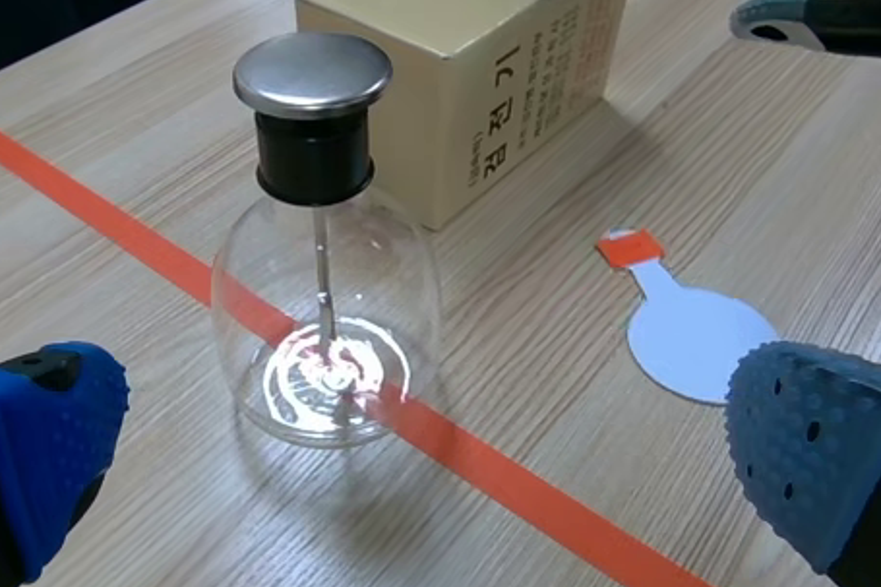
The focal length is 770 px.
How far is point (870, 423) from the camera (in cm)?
8.4
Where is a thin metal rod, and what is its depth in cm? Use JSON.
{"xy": [320, 217], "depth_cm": 26.0}
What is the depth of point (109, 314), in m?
0.38
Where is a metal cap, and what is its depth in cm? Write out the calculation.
Location: (299, 76)
Endpoints: (235, 76), (390, 76)
Size in pixels = 390 - 235 = 155 px
Actual size: about 4.7 cm
Distance from the camera = focal length * actual size / size in pixels = 770 * 4.7 / 155 = 23.3 cm
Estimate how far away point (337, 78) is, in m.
0.23
